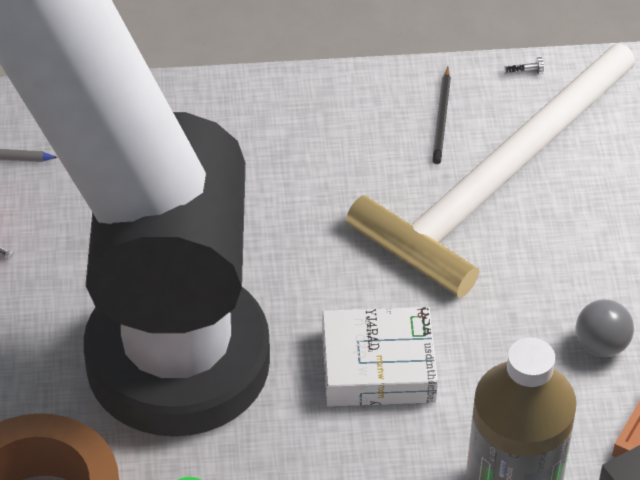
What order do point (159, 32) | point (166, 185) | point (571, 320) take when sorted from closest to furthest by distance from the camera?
point (166, 185)
point (571, 320)
point (159, 32)

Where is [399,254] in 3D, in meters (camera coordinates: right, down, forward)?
(0.061, 0.011, 1.547)

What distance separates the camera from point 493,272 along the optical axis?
5.097 feet

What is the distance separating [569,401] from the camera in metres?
1.330

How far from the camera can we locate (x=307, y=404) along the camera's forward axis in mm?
1472

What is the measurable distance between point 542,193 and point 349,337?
227mm

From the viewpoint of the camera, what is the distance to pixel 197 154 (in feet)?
4.437

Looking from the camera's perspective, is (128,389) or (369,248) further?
(369,248)

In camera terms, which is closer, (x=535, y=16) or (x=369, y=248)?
(x=369, y=248)

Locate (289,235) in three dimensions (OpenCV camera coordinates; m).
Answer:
(-0.024, -0.004, 1.576)

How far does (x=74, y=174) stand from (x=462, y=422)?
35.4 centimetres

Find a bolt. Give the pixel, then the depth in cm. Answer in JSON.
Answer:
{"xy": [527, 67], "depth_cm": 168.5}

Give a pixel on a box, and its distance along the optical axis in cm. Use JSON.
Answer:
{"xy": [379, 356], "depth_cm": 146.8}

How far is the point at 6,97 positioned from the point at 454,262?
41.0 cm

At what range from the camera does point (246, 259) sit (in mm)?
1560

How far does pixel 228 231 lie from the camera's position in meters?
1.333

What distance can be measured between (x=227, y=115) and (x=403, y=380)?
318 millimetres

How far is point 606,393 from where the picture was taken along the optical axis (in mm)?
1480

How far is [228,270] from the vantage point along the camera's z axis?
1.325 m
